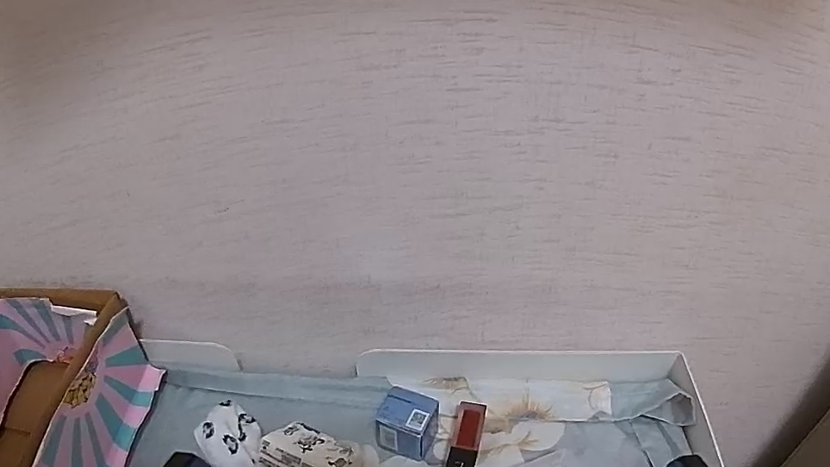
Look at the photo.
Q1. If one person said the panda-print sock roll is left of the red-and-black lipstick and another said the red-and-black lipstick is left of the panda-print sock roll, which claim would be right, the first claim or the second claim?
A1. The first claim.

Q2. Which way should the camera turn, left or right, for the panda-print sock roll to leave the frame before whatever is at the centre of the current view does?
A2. Right.

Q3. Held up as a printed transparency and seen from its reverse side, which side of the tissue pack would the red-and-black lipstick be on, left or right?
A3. Left.

